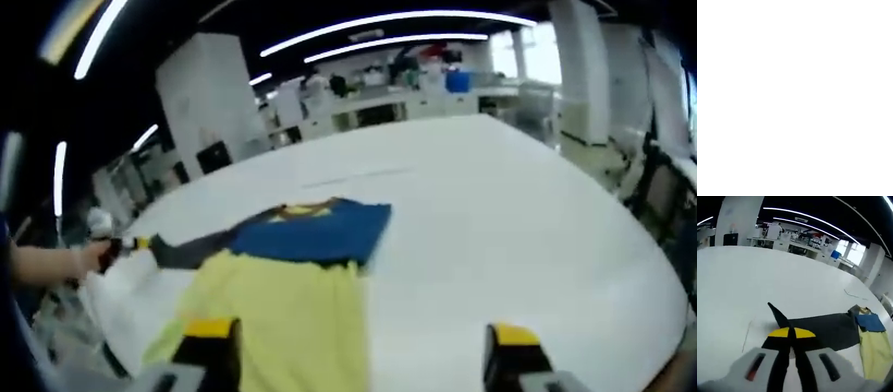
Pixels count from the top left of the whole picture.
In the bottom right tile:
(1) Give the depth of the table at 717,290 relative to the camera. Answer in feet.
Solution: 0.7
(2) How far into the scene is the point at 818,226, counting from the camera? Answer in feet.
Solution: 15.5
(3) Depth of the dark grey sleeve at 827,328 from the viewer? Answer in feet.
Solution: 0.7
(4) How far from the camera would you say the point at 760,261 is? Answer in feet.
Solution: 1.5
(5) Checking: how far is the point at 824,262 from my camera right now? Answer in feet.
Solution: 7.3
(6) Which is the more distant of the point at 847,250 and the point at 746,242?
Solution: point at 847,250
